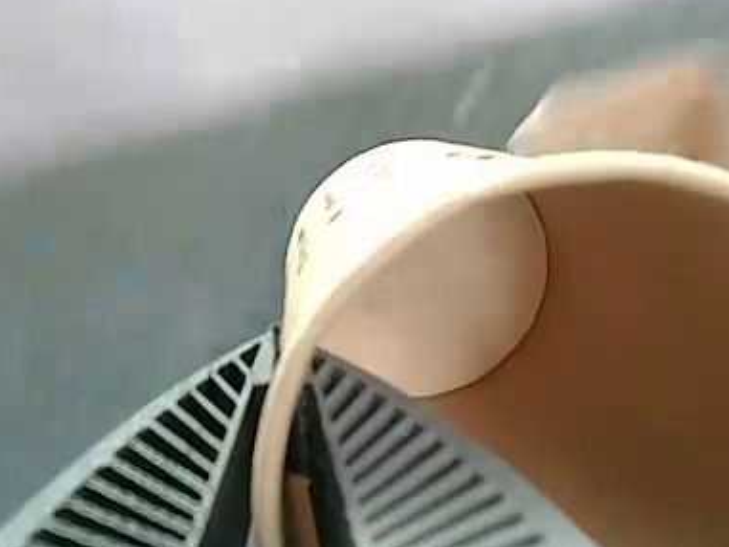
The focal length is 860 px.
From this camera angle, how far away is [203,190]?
487 mm

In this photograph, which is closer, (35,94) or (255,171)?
(255,171)

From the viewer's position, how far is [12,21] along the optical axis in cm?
48.9

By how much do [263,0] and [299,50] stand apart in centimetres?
3.9

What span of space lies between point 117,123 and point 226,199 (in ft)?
0.332

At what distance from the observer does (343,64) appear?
51.6 centimetres

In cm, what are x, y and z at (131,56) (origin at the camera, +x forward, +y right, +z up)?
(52.2, -14.4, 13.4)

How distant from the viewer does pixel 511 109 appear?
0.476 m

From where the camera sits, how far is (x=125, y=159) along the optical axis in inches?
20.06

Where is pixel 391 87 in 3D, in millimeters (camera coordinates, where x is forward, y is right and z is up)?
(500, 16, 109)

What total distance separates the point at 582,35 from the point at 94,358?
32.3 cm

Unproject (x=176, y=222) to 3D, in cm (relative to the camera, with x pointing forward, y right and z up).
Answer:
(48.0, -10.5, 2.8)

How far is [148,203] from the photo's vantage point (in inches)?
19.31

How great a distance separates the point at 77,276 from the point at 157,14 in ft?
0.530

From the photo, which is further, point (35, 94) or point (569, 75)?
point (35, 94)

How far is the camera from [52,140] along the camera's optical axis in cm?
52.8

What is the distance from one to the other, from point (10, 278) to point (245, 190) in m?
0.142

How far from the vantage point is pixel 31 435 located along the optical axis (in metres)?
0.432

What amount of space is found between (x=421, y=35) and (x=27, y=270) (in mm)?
268

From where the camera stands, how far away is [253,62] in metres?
0.530
